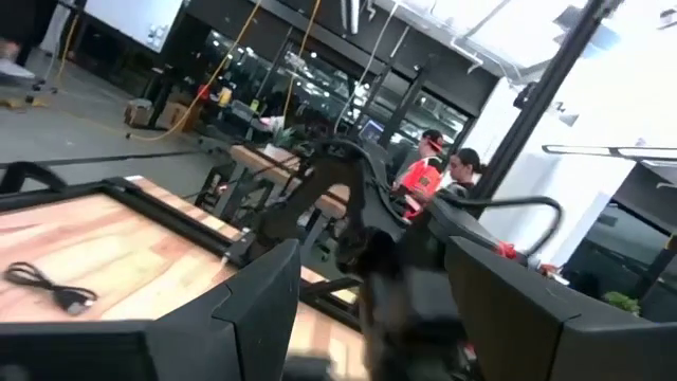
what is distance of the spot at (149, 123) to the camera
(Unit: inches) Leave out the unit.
167
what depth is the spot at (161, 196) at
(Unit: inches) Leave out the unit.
34
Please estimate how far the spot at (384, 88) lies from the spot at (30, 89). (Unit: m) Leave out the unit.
3.77
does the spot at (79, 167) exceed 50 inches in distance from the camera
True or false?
true
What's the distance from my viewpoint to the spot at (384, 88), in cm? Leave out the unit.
451
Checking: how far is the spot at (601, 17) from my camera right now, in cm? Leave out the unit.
66
